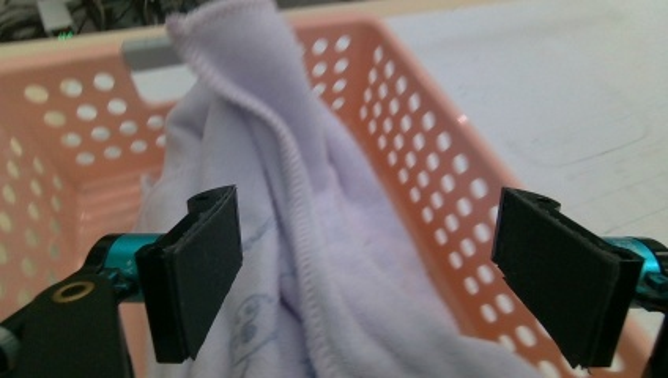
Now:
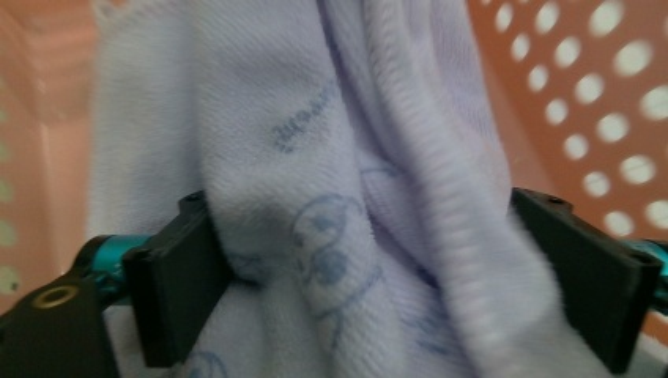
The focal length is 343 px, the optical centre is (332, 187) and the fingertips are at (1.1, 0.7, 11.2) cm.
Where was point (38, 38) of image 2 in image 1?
[84, 197]
